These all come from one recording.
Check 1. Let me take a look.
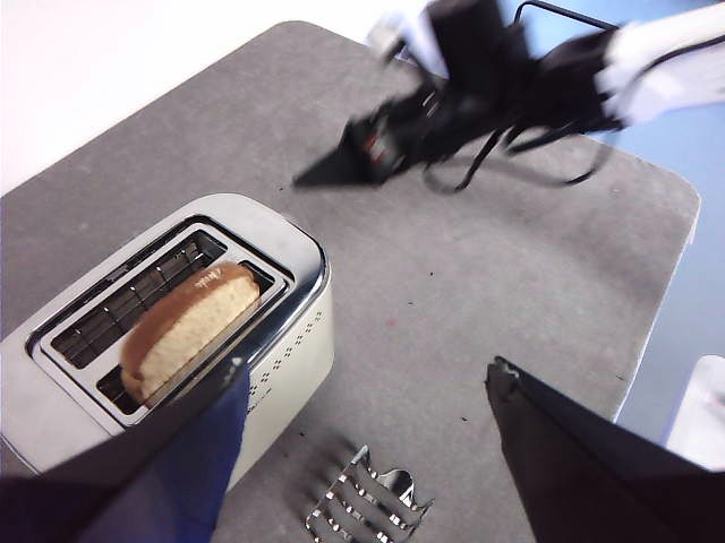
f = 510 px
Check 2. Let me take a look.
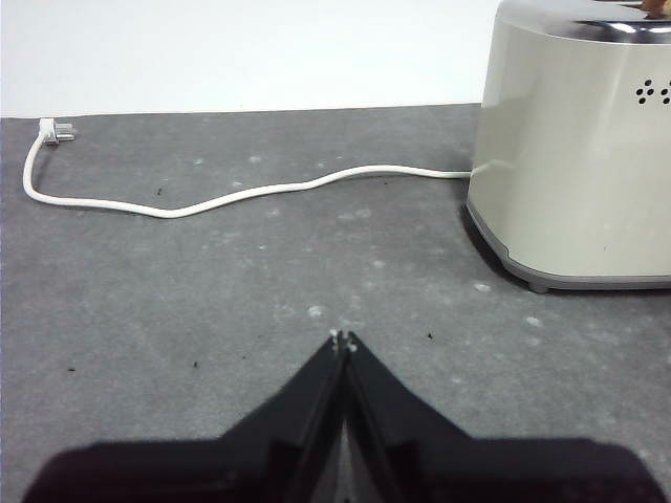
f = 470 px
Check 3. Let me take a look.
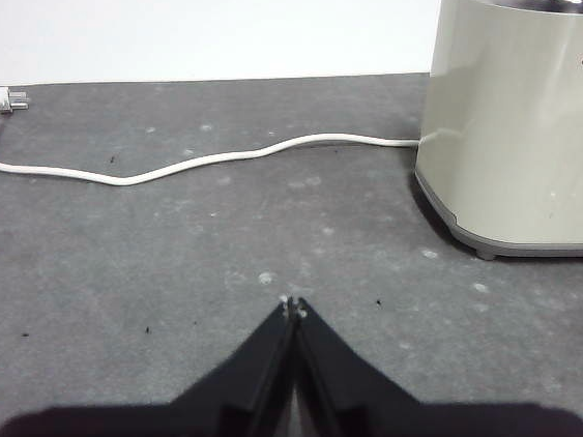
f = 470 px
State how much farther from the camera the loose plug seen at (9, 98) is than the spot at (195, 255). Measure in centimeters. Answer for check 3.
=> Roughly 25.0 cm.
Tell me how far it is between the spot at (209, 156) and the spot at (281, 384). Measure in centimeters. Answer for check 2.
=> Straight line: 37.0 cm.
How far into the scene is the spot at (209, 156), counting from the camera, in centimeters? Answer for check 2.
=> The camera is 56.5 cm from the spot at (209, 156).
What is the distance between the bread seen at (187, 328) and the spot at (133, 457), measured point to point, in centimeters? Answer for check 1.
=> 27.6 cm
